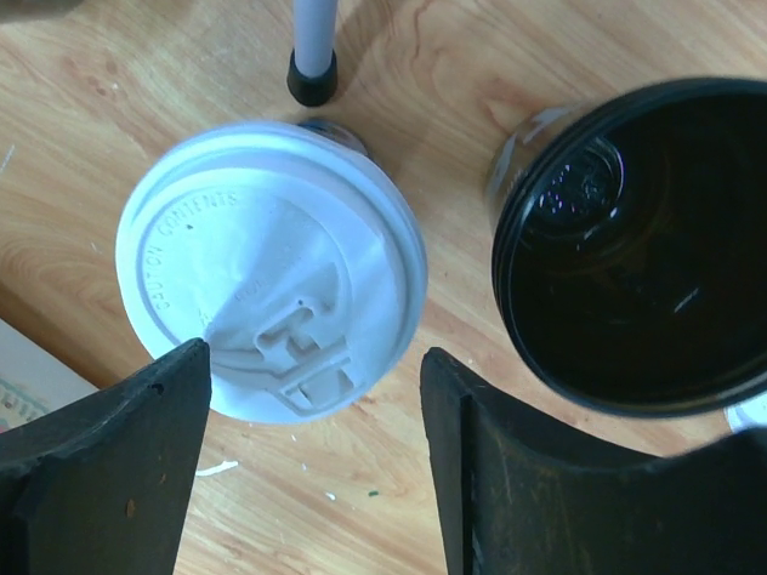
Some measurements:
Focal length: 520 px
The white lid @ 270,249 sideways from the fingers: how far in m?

left 0.011m

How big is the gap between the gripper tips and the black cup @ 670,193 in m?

0.146m

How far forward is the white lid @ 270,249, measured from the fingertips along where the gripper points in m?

0.011m

